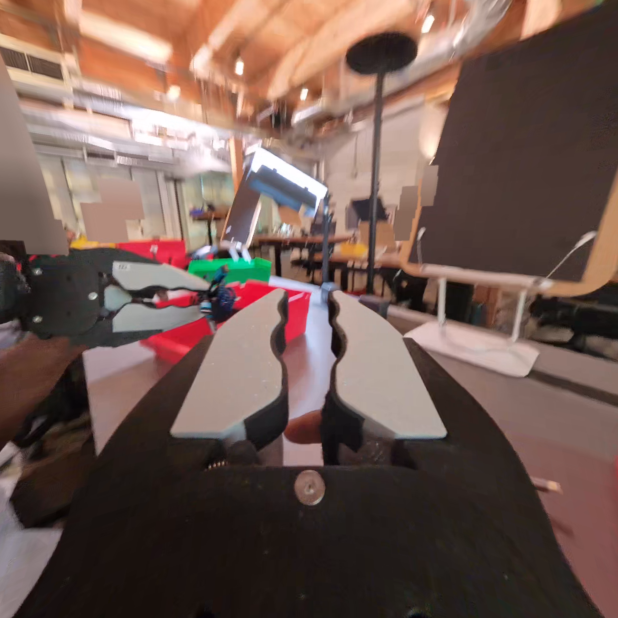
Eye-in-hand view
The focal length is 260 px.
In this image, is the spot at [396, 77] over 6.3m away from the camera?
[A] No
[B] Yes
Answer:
A
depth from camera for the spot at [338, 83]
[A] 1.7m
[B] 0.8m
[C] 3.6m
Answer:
C
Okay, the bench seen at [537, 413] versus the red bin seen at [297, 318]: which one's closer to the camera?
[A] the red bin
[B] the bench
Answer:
B
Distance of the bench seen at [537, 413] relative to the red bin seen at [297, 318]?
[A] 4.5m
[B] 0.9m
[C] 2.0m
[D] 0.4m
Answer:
D
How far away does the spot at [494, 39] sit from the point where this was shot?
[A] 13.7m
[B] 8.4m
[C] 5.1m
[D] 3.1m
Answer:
D
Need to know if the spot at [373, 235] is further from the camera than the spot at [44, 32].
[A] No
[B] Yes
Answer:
A
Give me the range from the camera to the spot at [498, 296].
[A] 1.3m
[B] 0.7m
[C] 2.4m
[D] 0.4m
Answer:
C
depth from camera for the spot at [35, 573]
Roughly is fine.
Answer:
0.2m
